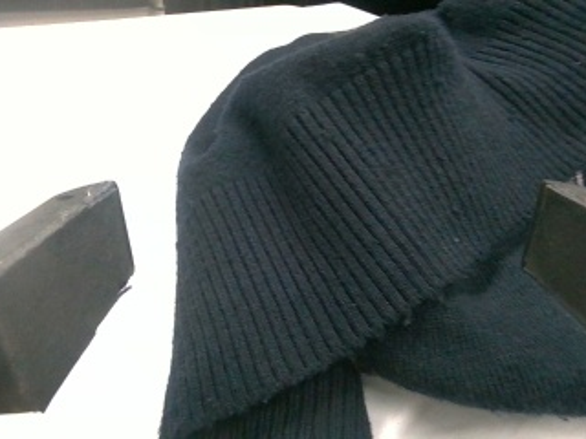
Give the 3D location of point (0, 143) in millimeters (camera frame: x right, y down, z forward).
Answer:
(-158, -41, 220)

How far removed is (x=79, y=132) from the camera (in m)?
0.238

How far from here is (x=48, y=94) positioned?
0.893 feet

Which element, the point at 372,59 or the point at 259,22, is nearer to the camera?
the point at 372,59

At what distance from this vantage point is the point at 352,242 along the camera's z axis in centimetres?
11.8

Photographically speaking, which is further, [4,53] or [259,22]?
[259,22]

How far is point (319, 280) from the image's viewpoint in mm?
119

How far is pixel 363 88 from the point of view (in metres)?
0.126

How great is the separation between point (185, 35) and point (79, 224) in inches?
15.68

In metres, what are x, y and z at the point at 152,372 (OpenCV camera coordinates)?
(-0.042, 0.047, 0.122)

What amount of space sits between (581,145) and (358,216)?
0.082 m

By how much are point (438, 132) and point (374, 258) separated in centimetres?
4.8

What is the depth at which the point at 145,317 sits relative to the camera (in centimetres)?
14.3

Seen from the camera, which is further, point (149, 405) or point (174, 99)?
point (174, 99)

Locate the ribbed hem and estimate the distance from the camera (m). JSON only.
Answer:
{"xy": [359, 211], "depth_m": 0.120}

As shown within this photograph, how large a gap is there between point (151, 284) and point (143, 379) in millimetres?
41

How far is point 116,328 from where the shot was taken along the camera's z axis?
139 millimetres

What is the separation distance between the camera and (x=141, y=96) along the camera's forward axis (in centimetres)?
28.5
